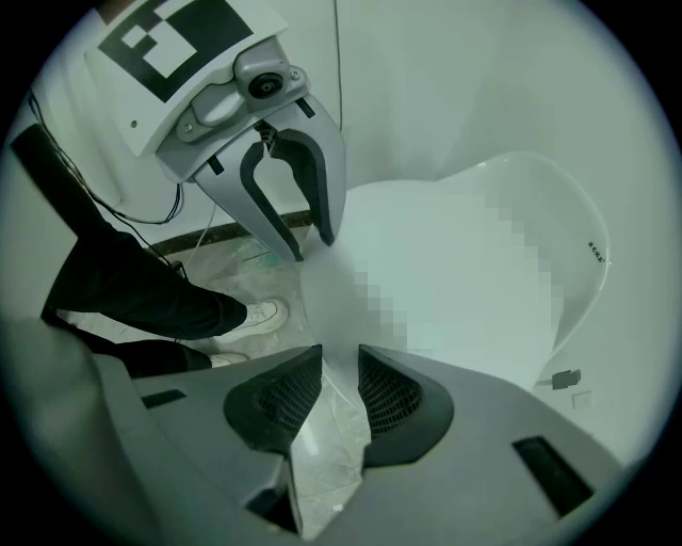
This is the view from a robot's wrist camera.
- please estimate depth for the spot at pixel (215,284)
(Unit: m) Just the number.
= 0.509
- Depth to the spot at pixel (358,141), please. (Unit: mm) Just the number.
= 487
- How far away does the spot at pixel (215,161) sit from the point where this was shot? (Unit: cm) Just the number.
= 7.3
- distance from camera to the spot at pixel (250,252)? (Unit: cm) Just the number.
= 58.4
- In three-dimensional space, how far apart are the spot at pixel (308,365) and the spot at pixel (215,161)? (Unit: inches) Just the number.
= 5.3
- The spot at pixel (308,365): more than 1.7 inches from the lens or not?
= yes
